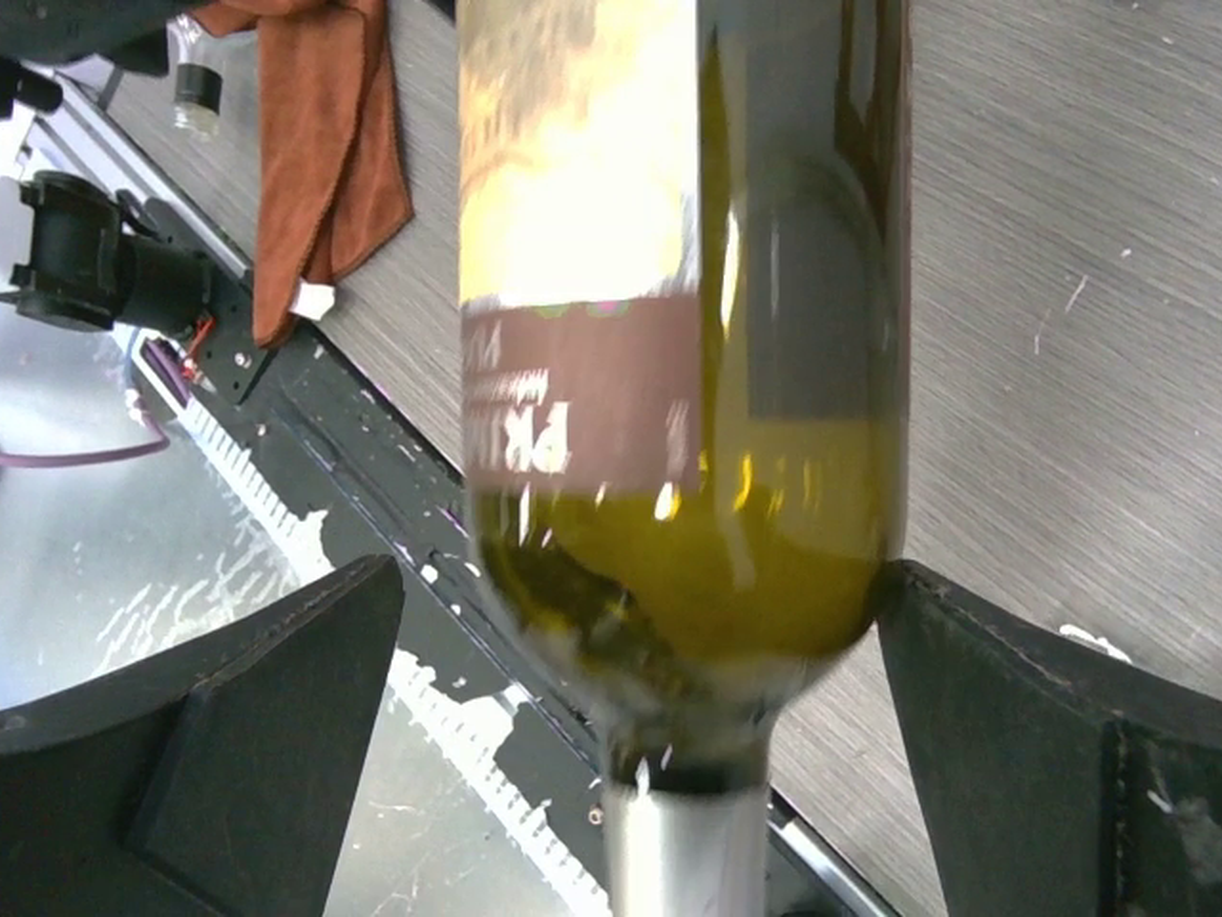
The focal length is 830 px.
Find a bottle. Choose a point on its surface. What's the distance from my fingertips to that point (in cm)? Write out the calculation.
Where the fingertips would meet: pixel (632, 569), depth ≈ 14.9 cm
Bottle: pixel (690, 186), depth ≈ 10.3 cm
Ahead = object depth - fingertip depth = 10.3 - 14.9 = -4.6 cm
Right of the fingertips ≈ 0.8 cm
Down from the fingertips ≈ -5.3 cm
Distance = sqrt(ahead^2 + right^2 + down^2) = sqrt((-4.6)^2 + 0.8^2 + (-5.3)^2) = 7.1 cm
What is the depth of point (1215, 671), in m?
0.326
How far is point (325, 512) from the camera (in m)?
0.546
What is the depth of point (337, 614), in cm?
12.0
